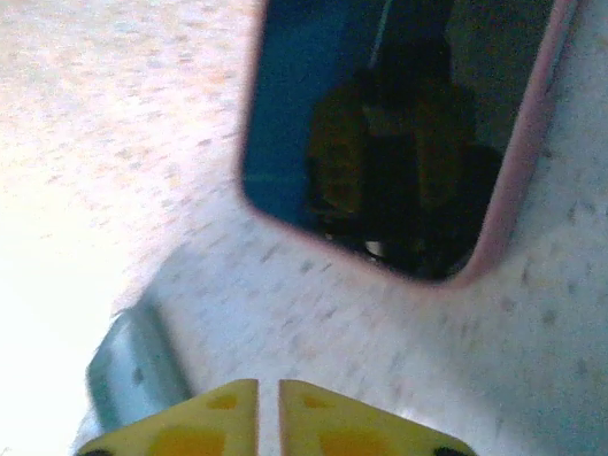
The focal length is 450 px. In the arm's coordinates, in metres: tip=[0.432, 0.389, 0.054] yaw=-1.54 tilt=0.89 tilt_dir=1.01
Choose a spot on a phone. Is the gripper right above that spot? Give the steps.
Phone: pixel (400, 105)
Going straight down, the gripper lands at: (360, 367)
Gap right in the image ≈ 0.018 m
Gap up in the image ≈ 0.061 m
Image right, in the arm's axes = (cos(yaw), sin(yaw)) = (cos(-1.54), sin(-1.54)) = (0.031, -1.000)
Image up, in the arm's axes = (-sin(yaw), cos(yaw)) = (1.000, 0.031)
Move = gap right × image right + gap up × image up = 0.018 × (0.031, -1.000) + 0.061 × (1.000, 0.031) = (0.062, -0.016) m
New position = tip + move = (0.432, 0.389) + (0.062, -0.016) = (0.494, 0.373) m
Length of the move = √(0.062² + (-0.016)²) = 0.064 m
Lined up (within 0.02 m)? 0.064 ≥ 0.02, so no
